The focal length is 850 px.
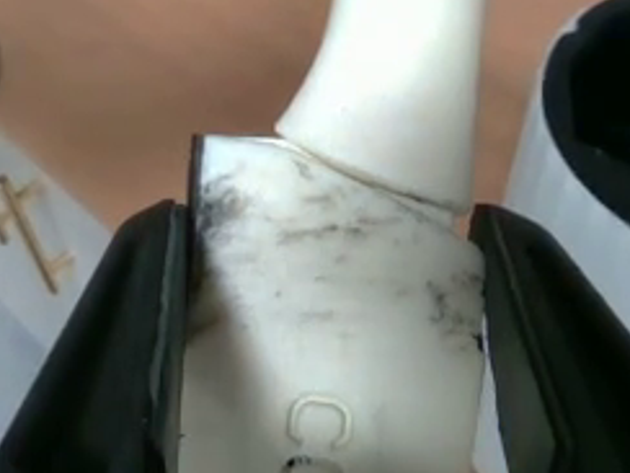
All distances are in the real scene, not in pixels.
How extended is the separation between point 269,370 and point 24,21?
2.054 feet

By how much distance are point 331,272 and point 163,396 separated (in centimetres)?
3.5

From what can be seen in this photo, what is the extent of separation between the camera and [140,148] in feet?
1.88

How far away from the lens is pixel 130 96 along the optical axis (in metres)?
0.60

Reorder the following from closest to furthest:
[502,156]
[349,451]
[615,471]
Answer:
1. [615,471]
2. [349,451]
3. [502,156]

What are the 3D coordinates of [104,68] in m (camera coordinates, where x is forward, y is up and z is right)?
(0.629, 0.126, -0.159)

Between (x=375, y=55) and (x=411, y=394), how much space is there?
5.0 cm

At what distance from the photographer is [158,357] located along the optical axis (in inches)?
3.89

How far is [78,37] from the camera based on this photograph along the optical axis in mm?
654

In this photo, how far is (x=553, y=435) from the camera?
9.1 cm

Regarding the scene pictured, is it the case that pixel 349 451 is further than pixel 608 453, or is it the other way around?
pixel 349 451

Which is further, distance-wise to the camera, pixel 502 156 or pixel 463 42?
pixel 502 156

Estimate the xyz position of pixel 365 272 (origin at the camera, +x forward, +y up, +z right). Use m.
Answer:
(0.123, -0.005, 0.007)

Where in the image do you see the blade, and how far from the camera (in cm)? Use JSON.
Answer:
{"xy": [336, 270], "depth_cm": 12.3}

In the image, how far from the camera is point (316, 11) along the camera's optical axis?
65.6 centimetres

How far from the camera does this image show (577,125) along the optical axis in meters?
0.29

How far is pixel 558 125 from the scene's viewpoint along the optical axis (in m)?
0.28

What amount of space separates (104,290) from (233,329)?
2.2cm
